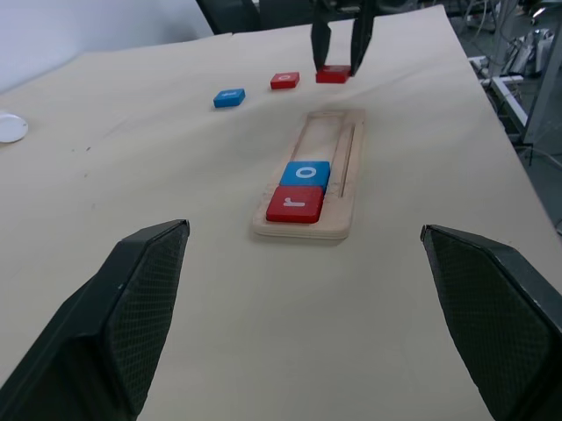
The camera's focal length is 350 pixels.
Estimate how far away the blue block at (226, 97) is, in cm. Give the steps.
Real size ≈ 3.7 cm
Opposite edges: (213, 99), (244, 96)
Apparent size = √((244 − 213)² + (99 − 96)²) = 31 px
Distance = focal length × real size ÷ apparent size = 350 × 3.7 ÷ 31 = 41.8 cm
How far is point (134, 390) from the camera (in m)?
0.066
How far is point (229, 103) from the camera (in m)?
0.418
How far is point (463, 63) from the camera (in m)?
0.409
